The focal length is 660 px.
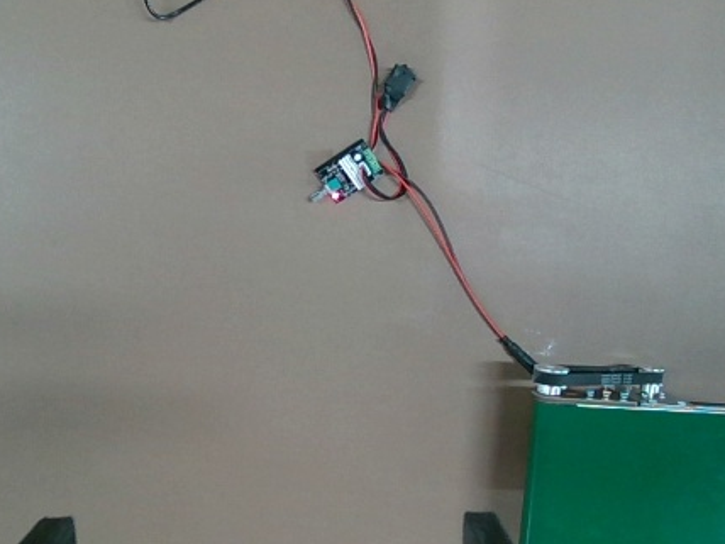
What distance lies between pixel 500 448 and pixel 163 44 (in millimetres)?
461

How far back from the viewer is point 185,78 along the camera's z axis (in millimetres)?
547

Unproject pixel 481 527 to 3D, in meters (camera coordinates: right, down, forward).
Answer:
(0.026, 0.056, 0.143)

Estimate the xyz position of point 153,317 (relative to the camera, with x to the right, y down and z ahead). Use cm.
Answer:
(-18.2, 4.0, 55.8)

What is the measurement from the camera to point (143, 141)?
54.6 centimetres

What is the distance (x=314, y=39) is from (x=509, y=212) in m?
0.225

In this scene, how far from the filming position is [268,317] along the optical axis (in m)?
0.570

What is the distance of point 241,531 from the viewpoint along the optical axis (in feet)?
1.904

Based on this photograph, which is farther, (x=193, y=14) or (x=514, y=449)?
(x=514, y=449)

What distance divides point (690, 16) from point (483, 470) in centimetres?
44.0

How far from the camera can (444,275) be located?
58.5 cm

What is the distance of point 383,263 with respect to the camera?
578 millimetres

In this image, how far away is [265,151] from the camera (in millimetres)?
559

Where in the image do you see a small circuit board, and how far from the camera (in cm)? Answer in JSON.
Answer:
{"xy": [348, 177], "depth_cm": 56.0}

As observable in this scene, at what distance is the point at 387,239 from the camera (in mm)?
577

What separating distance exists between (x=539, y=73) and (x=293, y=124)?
0.713 feet

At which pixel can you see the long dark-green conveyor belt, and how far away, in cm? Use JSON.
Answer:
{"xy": [691, 497], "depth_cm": 54.9}

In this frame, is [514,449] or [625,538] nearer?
[625,538]
